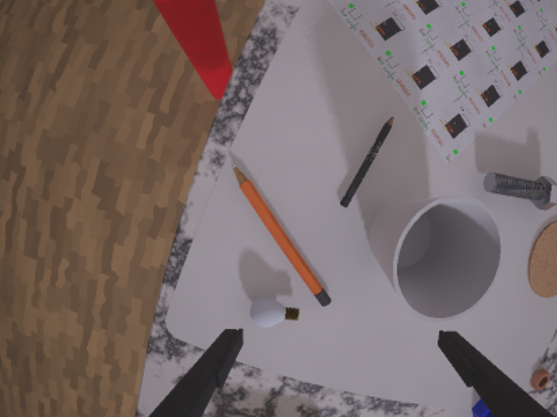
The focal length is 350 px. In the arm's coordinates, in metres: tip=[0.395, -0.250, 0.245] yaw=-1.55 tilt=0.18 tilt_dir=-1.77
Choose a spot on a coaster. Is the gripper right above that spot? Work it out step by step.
Coaster: at (553, 259)
Where the gripper would land: (295, 244)
Error right in the image ≈ 0.300 m
Error up in the image ≈ -0.031 m
Image right, in the arm's axes = (cos(yaw), sin(yaw)) = (cos(-1.55), sin(-1.55)) = (0.021, -1.000)
Image up, in the arm's axes = (-sin(yaw), cos(yaw)) = (1.000, 0.021)
Move = error right × image right + error up × image up = 0.300 × (0.021, -1.000) + (-0.031) × (1.000, 0.021) = (-0.025, -0.301) m
Target = tip + move = (0.395, -0.250) + (-0.025, -0.301) = (0.370, -0.551) m
Distance to move = √((-0.025)² + (-0.301)²) = 0.302 m
Lined up (within 0.02 m)? 0.302 ≥ 0.02, so no
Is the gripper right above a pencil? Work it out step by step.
Pencil: at (281, 237)
Where the gripper would land: (295, 244)
Error right in the image ≈ -0.012 m
Error up in the image ≈ 0.007 m
Image right, in the arm's axes = (cos(yaw), sin(yaw)) = (cos(-1.55), sin(-1.55)) = (0.021, -1.000)
Image up, in the arm's axes = (-sin(yaw), cos(yaw)) = (1.000, 0.021)
Move = error right × image right + error up × image up = -0.012 × (0.021, -1.000) + 0.007 × (1.000, 0.021) = (0.007, 0.012) m
Target = tip + move = (0.395, -0.250) + (0.007, 0.012) = (0.402, -0.238) m
Distance to move = √(0.007² + 0.012²) = 0.014 m
Lined up (within 0.02 m)? 0.014 < 0.02, so yes
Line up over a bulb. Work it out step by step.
Bulb: at (271, 312)
Where the gripper would land: (295, 244)
Error right in the image ≈ -0.021 m
Error up in the image ≈ -0.051 m
Image right, in the arm's axes = (cos(yaw), sin(yaw)) = (cos(-1.55), sin(-1.55)) = (0.021, -1.000)
Image up, in the arm's axes = (-sin(yaw), cos(yaw)) = (1.000, 0.021)
Move = error right × image right + error up × image up = -0.021 × (0.021, -1.000) + (-0.051) × (1.000, 0.021) = (-0.051, 0.020) m
Target = tip + move = (0.395, -0.250) + (-0.051, 0.020) = (0.344, -0.230) m
Distance to move = √((-0.051)² + 0.020²) = 0.055 m
Lined up already (within 0.02 m)? 0.055 ≥ 0.02, so no
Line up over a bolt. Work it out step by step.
Bolt: at (525, 188)
Where the gripper would land: (295, 244)
Error right in the image ≈ 0.220 m
Error up in the image ≈ 0.051 m
Image right, in the arm's axes = (cos(yaw), sin(yaw)) = (cos(-1.55), sin(-1.55)) = (0.021, -1.000)
Image up, in the arm's axes = (-sin(yaw), cos(yaw)) = (1.000, 0.021)
Move = error right × image right + error up × image up = 0.220 × (0.021, -1.000) + 0.051 × (1.000, 0.021) = (0.056, -0.219) m
Target = tip + move = (0.395, -0.250) + (0.056, -0.219) = (0.451, -0.469) m
Distance to move = √(0.056² + (-0.219)²) = 0.226 m
Lined up already (within 0.02 m)? 0.226 ≥ 0.02, so no
